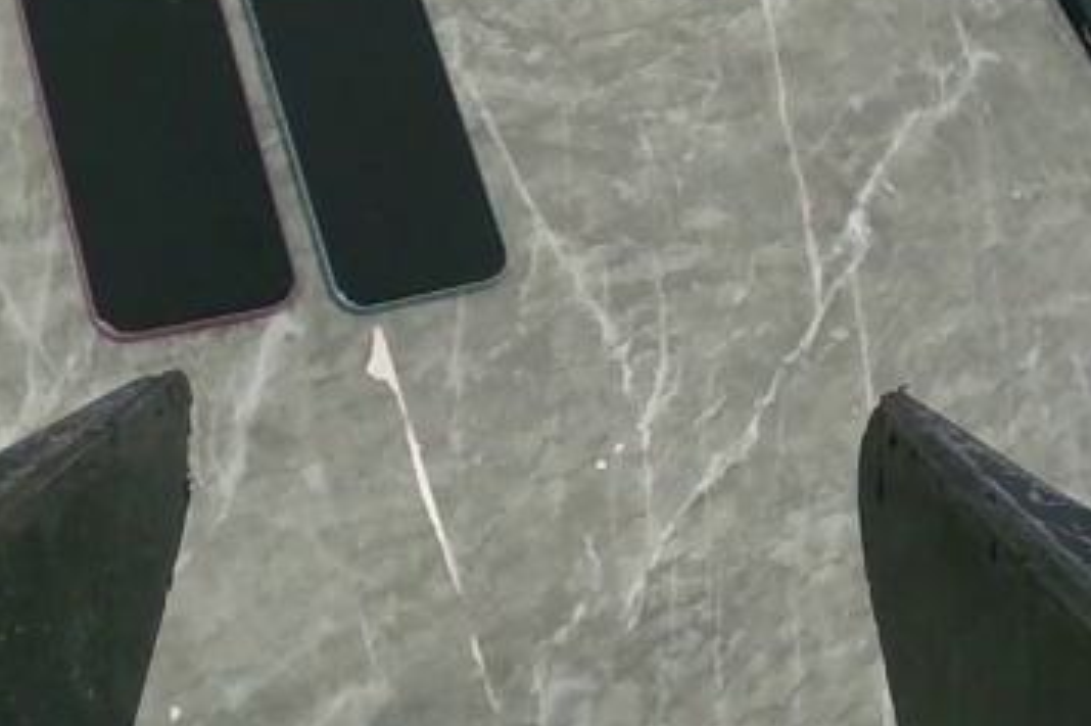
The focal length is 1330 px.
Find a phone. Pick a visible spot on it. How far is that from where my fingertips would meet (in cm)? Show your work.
Where the fingertips would meet: at (521, 412), depth ≈ 14.9 cm
Phone: at (124, 16), depth ≈ 47.9 cm
Ahead = object depth - fingertip depth = 47.9 - 14.9 = 33.0 cm
Right of the fingertips ≈ -15.8 cm
Down from the fingertips ≈ -10.4 cm
Distance = √(ahead² + right² + down²) = √(33.0² + (-15.8)² + (-10.4)²) = 38.0 cm
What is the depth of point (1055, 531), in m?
0.100
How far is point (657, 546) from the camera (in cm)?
49.6
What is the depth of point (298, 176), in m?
0.486
